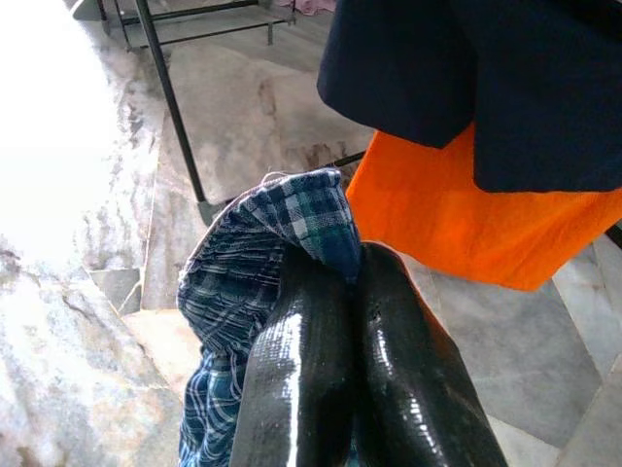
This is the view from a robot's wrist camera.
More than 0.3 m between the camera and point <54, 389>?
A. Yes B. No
A.

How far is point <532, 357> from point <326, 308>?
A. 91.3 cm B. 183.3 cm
A.

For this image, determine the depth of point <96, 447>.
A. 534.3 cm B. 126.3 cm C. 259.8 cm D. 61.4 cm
D.

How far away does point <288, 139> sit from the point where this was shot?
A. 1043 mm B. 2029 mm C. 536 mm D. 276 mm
A.

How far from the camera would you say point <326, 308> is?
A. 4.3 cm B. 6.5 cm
B.

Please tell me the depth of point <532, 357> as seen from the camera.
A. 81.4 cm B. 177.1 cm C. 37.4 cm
A.

